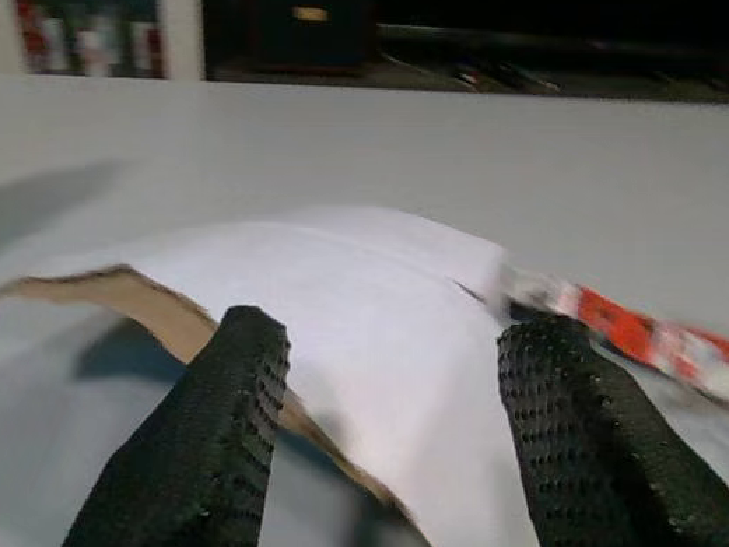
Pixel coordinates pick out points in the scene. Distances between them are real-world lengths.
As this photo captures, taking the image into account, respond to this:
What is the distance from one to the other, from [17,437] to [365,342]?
133 mm

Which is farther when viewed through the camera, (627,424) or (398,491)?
(398,491)

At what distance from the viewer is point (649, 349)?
0.275m

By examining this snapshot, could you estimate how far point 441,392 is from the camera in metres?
0.171

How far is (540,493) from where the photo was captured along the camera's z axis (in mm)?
85

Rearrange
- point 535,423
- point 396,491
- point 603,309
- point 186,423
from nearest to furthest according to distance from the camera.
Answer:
1. point 186,423
2. point 535,423
3. point 396,491
4. point 603,309

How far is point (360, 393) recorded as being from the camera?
15.4 cm

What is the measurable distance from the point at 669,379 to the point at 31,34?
3.572ft

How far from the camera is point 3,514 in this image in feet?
0.568

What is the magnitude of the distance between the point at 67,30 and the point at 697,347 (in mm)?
1078

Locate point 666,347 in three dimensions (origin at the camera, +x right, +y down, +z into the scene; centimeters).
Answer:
(14.7, 3.6, 27.8)

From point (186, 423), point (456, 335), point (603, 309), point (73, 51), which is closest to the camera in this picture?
point (186, 423)

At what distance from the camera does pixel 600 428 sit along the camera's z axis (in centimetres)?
6.9

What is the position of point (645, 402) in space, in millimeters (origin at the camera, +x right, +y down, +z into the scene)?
(37, 17, 74)

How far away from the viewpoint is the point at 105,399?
0.218 metres

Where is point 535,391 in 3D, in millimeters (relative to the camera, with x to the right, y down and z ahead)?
(27, 18, 89)

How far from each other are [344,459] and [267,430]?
6.0 centimetres

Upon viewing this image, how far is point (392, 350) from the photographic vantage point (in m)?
0.174

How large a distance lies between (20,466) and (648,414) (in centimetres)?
19.8

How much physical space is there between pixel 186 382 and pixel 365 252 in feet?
0.508

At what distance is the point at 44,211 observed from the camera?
1.140 ft

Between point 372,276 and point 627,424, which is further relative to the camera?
point 372,276
